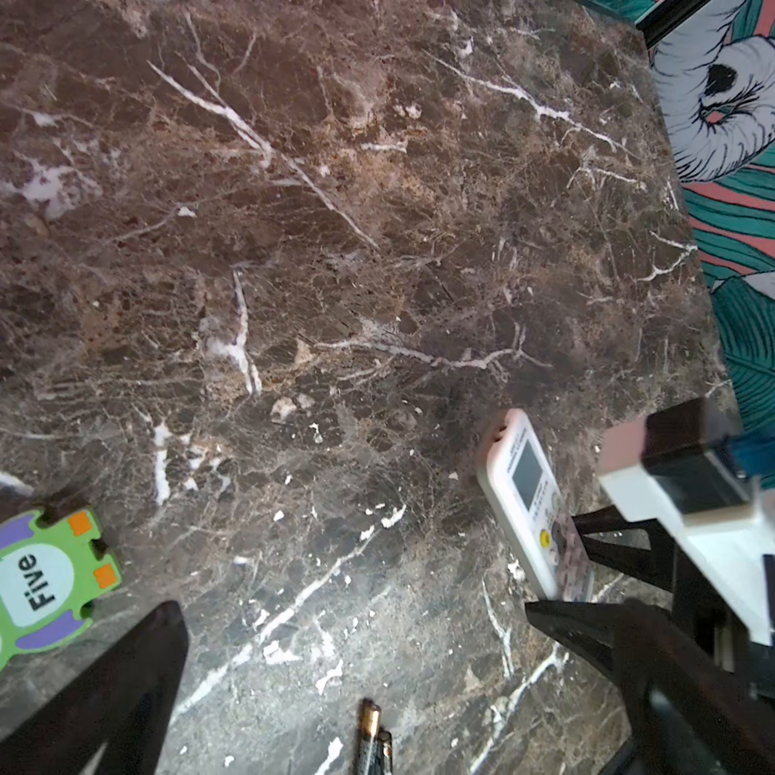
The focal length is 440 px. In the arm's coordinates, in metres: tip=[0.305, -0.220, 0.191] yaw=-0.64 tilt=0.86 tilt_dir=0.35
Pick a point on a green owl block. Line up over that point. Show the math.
Green owl block: at (2, 604)
Going straight down, the gripper lands at: (219, 537)
Offset right in the image: about -0.086 m
Offset up in the image: about -0.017 m
Image right, in the arm's axes = (cos(yaw), sin(yaw)) = (cos(-0.64), sin(-0.64)) = (0.802, -0.597)
Image up, in the arm's axes = (-sin(yaw), cos(yaw)) = (0.597, 0.802)
Move = offset right * image right + offset up * image up = -0.086 * (0.802, -0.597) + (-0.017) * (0.597, 0.802) = (-0.079, 0.038) m
Goal = tip + move = (0.305, -0.220) + (-0.079, 0.038) = (0.226, -0.182) m
Length of the move = sqrt((-0.079)^2 + 0.038^2) = 0.088 m
Already lined up (within 0.02 m)? 0.088 >= 0.02, so no
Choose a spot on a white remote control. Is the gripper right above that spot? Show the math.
White remote control: at (514, 469)
Going straight down, the gripper lands at: (219, 537)
Offset right in the image: about 0.116 m
Offset up in the image: about 0.032 m
Image right, in the arm's axes = (cos(yaw), sin(yaw)) = (cos(-0.64), sin(-0.64)) = (0.802, -0.597)
Image up, in the arm's axes = (-sin(yaw), cos(yaw)) = (0.597, 0.802)
Move = offset right * image right + offset up * image up = 0.116 * (0.802, -0.597) + 0.032 * (0.597, 0.802) = (0.112, -0.044) m
Goal = tip + move = (0.305, -0.220) + (0.112, -0.044) = (0.417, -0.264) m
Length of the move = sqrt(0.112^2 + (-0.044)^2) = 0.120 m
Lined up (within 0.02 m)? 0.120 >= 0.02, so no
